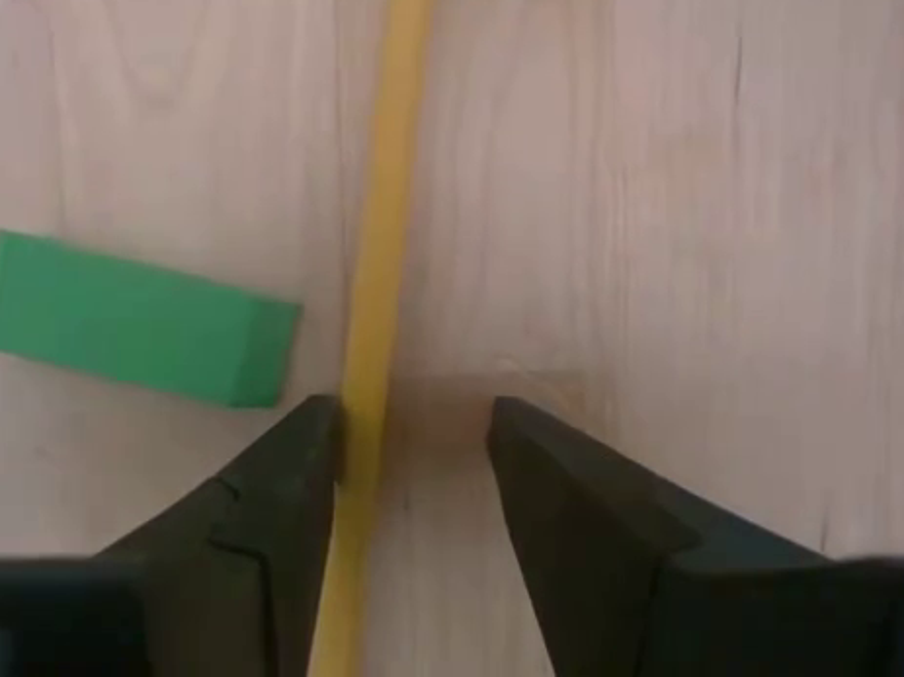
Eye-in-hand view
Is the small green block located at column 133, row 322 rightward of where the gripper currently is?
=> no
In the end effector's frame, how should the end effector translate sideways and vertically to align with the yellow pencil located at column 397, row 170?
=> left: 5 mm, up: 42 mm
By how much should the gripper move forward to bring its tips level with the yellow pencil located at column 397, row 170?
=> around 8 mm
